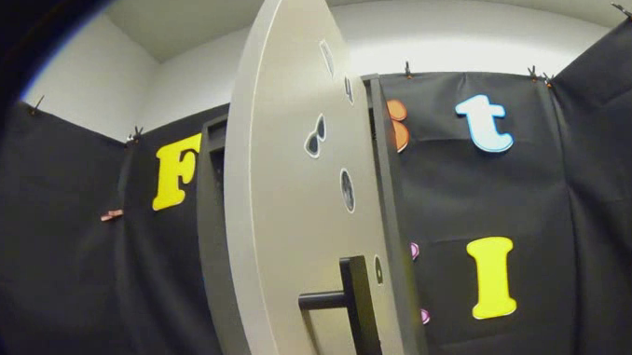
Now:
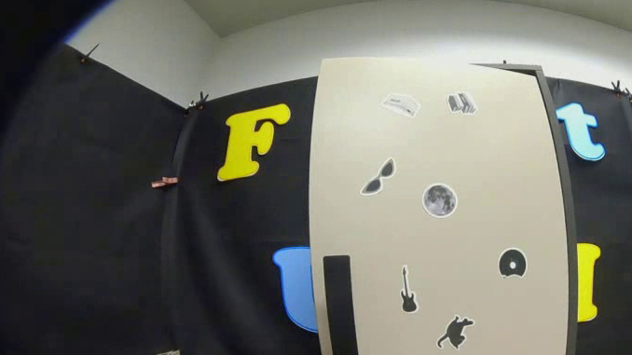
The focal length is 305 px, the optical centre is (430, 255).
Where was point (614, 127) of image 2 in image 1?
[528, 114]
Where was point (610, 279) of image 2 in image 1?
[528, 271]
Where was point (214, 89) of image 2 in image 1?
[149, 121]
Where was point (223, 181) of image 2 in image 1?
[157, 210]
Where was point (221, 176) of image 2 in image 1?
[155, 206]
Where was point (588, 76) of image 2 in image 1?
[502, 65]
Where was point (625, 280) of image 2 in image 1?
[548, 272]
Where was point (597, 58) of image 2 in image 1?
[516, 44]
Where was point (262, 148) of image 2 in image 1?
[186, 177]
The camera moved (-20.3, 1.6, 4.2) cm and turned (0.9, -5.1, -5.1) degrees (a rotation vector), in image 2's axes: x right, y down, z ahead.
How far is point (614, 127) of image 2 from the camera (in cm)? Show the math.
In image 1: (528, 114)
Lens distortion: too large to triangulate
Depth by eye ≈ 90.7 cm
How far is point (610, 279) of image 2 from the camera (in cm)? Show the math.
In image 1: (528, 271)
Lens distortion: too large to triangulate
Depth by eye ≈ 90.4 cm
